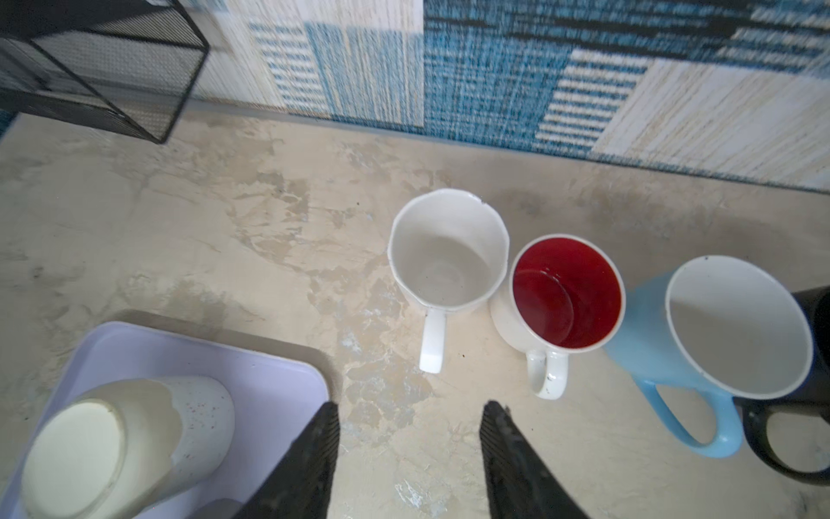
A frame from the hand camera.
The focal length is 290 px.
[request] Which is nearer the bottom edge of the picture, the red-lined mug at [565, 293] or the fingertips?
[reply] The fingertips.
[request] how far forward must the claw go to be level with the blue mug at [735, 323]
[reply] 9.9 centimetres.
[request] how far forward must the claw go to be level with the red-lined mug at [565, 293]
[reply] 17.8 centimetres.
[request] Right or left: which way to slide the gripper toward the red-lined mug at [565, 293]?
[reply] Right.
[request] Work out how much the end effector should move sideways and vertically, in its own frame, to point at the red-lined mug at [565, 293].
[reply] 15.6 centimetres right, then 7.3 centimetres down.
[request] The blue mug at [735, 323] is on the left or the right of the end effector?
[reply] Right.
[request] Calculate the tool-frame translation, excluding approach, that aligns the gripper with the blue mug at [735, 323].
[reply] 23.2 centimetres right, then 4.5 centimetres down.
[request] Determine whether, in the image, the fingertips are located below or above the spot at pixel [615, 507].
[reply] Above.
